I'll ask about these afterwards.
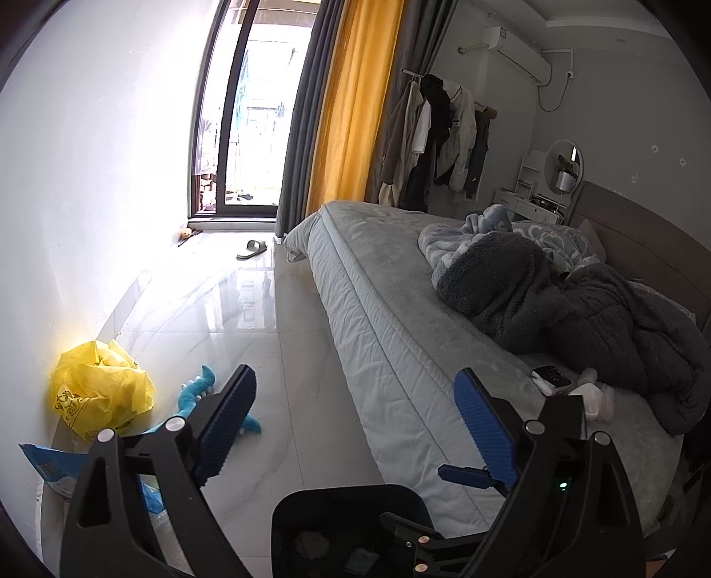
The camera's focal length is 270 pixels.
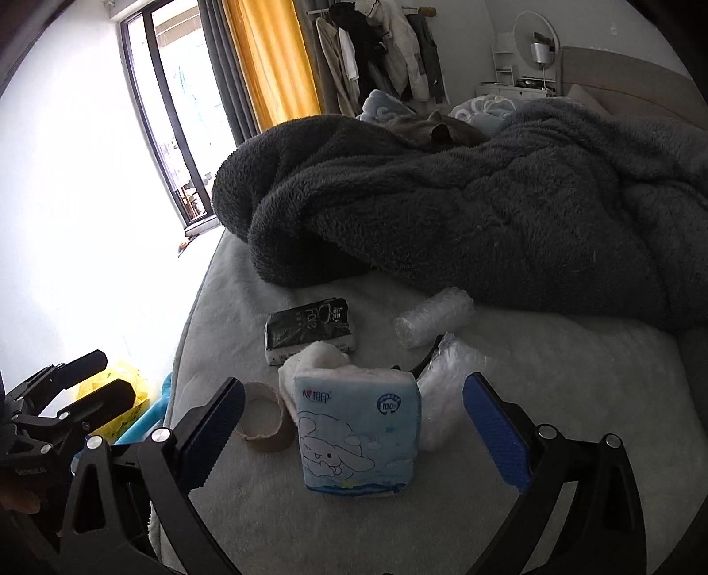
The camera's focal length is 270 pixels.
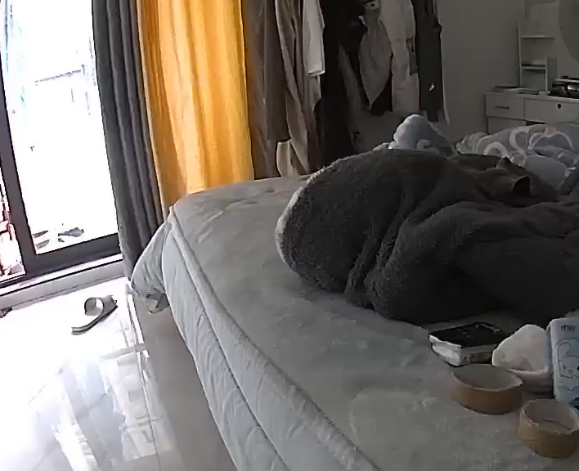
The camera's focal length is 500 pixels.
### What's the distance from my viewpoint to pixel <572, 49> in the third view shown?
about 2.276 metres

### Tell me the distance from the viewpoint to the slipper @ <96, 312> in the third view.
about 1.787 metres

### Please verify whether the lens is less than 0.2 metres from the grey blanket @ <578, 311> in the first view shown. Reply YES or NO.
NO

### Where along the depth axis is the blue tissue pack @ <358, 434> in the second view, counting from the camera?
about 0.110 metres

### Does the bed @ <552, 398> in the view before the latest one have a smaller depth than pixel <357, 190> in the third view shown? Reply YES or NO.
YES

